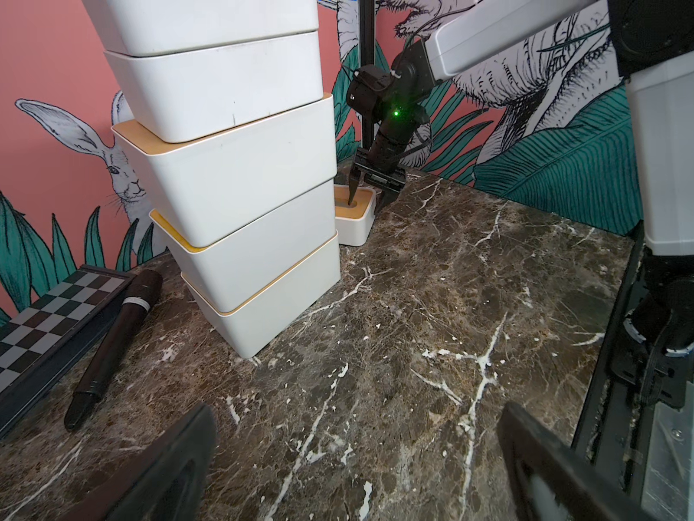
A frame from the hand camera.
For the arm to point straight at the top box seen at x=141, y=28, its up/down shift in the gripper's own frame is 12.7 cm up.
I need to move sideways to line up with the top box, and the move is 14.7 cm left.
Seen from the camera, the top box lies at a depth of 20.3 cm.
